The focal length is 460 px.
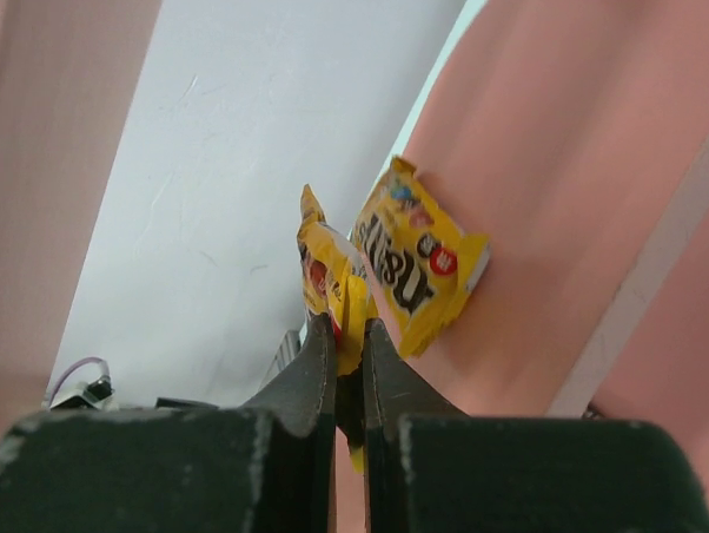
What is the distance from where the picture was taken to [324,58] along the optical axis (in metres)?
0.743

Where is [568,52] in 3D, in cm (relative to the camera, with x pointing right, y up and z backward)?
(8.3, 8.3, -17.8)

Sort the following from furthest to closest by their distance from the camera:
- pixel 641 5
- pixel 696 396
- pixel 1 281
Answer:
pixel 696 396, pixel 1 281, pixel 641 5

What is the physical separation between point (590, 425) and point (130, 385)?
3.505 ft

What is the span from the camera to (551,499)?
30 mm

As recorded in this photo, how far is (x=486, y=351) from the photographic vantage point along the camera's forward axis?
16.8 cm

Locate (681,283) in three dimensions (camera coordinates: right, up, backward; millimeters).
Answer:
(199, -10, -276)

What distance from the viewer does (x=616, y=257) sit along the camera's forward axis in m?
0.134

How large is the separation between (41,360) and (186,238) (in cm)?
60.9

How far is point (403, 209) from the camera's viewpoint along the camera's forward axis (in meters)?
0.216

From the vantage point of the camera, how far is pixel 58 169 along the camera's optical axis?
204mm

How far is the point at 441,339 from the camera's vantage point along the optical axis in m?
0.192

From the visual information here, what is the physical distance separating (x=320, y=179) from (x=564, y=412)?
738 millimetres

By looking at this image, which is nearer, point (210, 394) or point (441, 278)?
point (441, 278)

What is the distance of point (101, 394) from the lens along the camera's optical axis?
1.770ft

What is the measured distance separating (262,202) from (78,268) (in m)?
0.602

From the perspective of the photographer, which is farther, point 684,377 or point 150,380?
point 150,380

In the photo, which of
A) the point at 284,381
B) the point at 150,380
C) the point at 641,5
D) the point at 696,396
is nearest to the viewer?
the point at 284,381

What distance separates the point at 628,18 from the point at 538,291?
9.9cm

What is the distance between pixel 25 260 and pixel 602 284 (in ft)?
0.774

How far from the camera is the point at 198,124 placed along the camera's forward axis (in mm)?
746

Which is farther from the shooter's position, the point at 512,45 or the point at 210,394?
the point at 210,394

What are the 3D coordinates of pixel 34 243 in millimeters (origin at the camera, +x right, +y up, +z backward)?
(-147, 11, -210)
